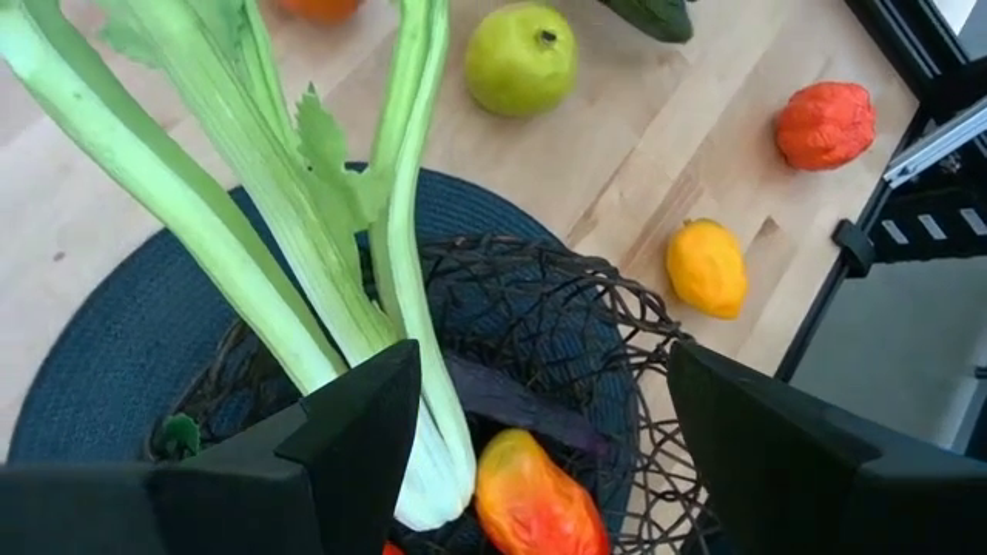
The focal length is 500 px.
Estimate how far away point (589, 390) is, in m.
0.365
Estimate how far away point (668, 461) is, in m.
0.398
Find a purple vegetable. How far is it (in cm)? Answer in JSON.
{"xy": [495, 398], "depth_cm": 29.9}
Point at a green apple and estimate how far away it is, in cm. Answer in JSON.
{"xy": [518, 68], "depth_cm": 30.8}
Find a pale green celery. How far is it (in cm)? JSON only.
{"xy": [59, 68], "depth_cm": 13.4}
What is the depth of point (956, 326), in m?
1.829
